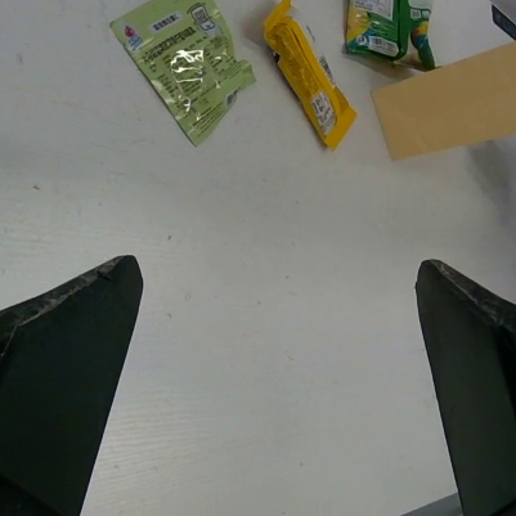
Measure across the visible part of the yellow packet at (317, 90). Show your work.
Physical span ≈ 13.6 cm
Endpoints: (274, 11), (343, 137)
Apparent span = √((343 - 274)² + (137 - 11)²) = 144 px
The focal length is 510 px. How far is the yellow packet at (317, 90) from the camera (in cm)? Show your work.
Depth = focal length × physical span / apparent span = 510 × 13.6 / 144 = 48.2 cm
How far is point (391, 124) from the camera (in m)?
0.548
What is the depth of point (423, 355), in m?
0.552
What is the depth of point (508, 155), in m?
0.773
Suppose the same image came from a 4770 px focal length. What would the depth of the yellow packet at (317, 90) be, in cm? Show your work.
Depth = focal length × physical span / apparent span = 4770 × 13.6 / 144 = 450.5 cm
